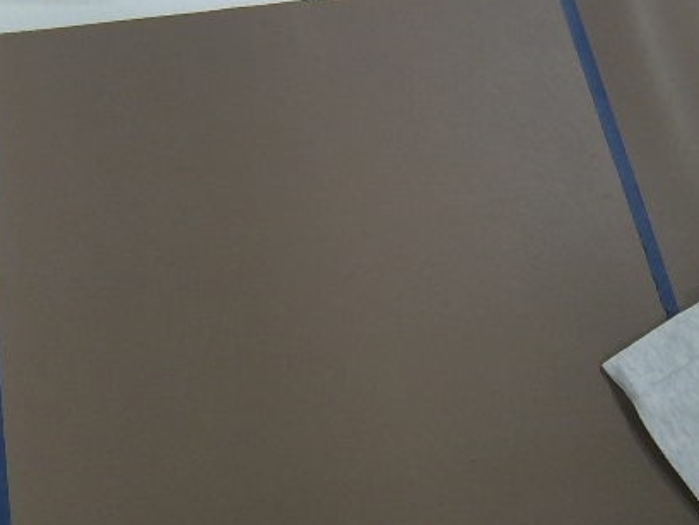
Relative to the camera, the spot at (50, 392) sits at a depth of 0.44 m.
The distance between the lens and the spot at (245, 238) is 0.48 m.
The picture puts the spot at (35, 204) at a depth of 0.48 m.
The actual distance between the spot at (669, 464) and the spot at (35, 204) is close to 0.40 m.
